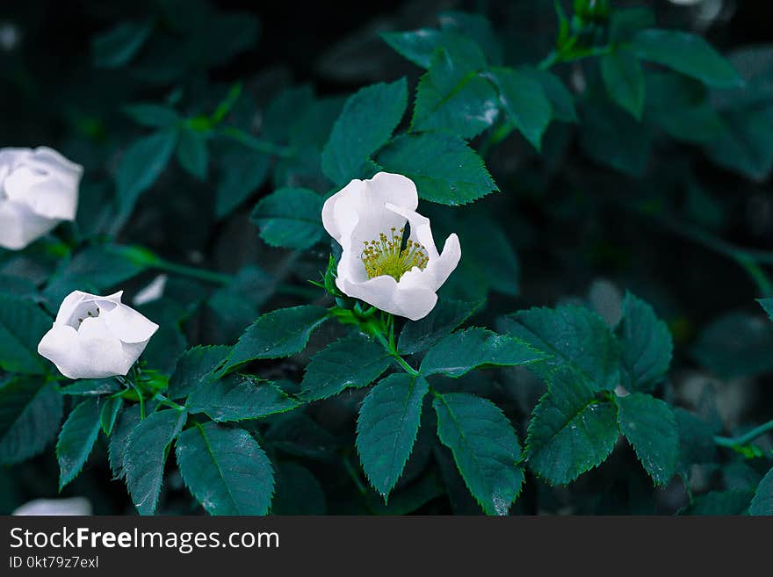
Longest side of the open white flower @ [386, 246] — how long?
4.6 centimeters
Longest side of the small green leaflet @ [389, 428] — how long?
3.5 centimeters
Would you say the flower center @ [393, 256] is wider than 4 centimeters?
no
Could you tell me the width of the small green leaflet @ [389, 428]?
1.8 centimeters
